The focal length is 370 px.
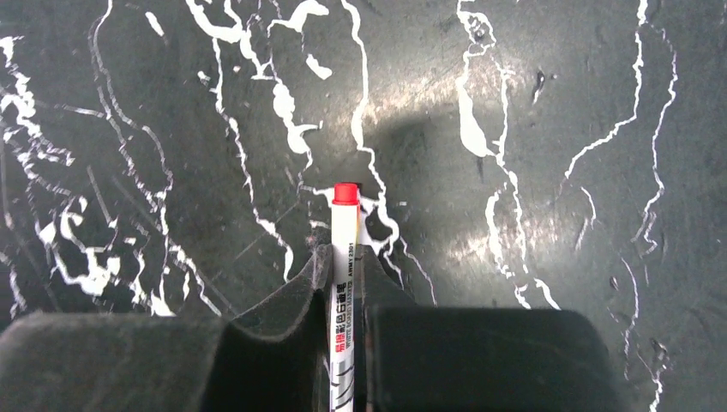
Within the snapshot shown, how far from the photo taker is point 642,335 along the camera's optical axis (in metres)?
0.152

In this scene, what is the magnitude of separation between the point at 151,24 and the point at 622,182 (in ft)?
0.645

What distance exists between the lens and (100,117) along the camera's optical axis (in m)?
0.157

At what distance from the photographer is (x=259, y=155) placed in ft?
0.504

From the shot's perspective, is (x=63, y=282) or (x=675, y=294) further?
(x=63, y=282)

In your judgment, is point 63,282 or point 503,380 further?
point 63,282

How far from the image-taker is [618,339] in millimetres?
154

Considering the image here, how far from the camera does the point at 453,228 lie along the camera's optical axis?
0.498ft

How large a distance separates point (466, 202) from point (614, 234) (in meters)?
0.060

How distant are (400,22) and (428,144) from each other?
0.047m

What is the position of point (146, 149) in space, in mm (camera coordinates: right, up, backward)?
(-93, 26, -158)

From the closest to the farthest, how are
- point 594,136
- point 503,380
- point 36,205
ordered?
point 503,380 → point 594,136 → point 36,205

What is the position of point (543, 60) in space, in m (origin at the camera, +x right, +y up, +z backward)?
(0.067, 0.055, -0.137)

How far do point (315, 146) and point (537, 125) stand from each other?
0.285ft

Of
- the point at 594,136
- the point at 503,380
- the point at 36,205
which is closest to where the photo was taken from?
the point at 503,380

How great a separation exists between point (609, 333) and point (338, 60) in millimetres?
158

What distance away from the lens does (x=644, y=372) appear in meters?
0.155

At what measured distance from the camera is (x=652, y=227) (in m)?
0.144

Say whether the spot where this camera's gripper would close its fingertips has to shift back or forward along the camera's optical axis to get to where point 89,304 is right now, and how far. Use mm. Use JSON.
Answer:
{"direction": "forward", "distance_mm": 25}

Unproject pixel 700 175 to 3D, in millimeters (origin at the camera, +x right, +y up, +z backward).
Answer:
(128, 13, -139)

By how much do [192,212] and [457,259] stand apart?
4.53 inches

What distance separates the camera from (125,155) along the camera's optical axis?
0.522 ft

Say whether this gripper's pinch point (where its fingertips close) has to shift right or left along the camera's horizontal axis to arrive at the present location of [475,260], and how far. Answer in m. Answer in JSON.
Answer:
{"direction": "right", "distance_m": 0.054}

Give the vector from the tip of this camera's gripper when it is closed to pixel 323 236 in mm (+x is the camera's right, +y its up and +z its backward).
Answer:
(-9, 6, -8)

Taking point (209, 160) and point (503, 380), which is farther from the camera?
point (209, 160)

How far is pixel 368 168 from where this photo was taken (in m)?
0.150

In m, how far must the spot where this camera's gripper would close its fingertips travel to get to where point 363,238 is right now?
0.012
